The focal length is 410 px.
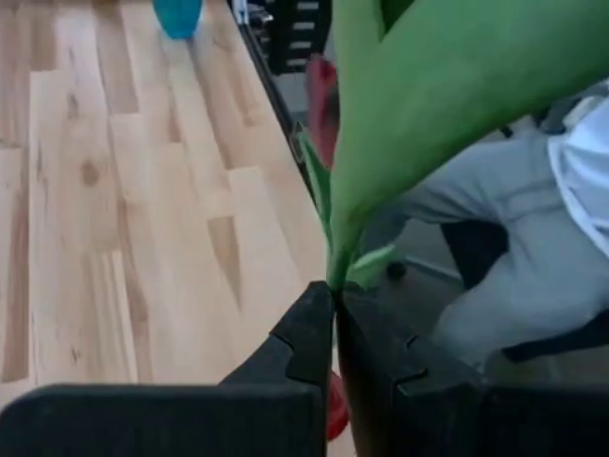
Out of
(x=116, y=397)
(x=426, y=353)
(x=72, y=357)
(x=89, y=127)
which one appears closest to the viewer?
(x=116, y=397)

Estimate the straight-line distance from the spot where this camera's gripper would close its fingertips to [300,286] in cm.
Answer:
35.7

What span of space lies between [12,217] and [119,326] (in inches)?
6.94

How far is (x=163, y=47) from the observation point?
2.129 ft

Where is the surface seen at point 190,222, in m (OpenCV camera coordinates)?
(-0.133, -0.007, 0.479)

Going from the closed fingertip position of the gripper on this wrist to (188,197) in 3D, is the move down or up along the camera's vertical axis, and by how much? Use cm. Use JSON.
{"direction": "up", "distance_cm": 5.8}

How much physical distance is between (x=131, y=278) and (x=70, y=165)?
174 millimetres

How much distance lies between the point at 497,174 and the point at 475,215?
9.7cm

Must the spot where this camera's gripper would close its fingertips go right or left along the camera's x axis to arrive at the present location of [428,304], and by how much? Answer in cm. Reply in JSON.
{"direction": "right", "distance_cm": 41.0}

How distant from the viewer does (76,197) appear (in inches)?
18.28

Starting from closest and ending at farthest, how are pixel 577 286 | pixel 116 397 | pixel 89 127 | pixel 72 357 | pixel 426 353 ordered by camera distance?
1. pixel 116 397
2. pixel 426 353
3. pixel 72 357
4. pixel 89 127
5. pixel 577 286

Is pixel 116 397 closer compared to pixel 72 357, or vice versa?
pixel 116 397

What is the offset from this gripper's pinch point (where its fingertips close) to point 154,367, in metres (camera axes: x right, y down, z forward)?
(-0.151, 0.111, 0.273)

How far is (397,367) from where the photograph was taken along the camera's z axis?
0.063m

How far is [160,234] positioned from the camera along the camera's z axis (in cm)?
46.2

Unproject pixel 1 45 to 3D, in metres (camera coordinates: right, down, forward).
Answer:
(-0.440, -0.266, 0.585)

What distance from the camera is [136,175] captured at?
0.499 metres

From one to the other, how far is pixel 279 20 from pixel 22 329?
69.1 centimetres

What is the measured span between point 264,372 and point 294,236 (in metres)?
0.438

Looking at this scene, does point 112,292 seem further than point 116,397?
Yes

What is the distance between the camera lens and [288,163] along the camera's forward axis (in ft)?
1.846

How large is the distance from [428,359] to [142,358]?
378 millimetres

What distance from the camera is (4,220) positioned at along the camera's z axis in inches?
16.97

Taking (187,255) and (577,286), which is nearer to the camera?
(187,255)

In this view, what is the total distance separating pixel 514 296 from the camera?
0.827m

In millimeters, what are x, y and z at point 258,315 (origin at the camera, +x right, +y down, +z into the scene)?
(-49, 92, 434)

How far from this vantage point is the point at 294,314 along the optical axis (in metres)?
0.083
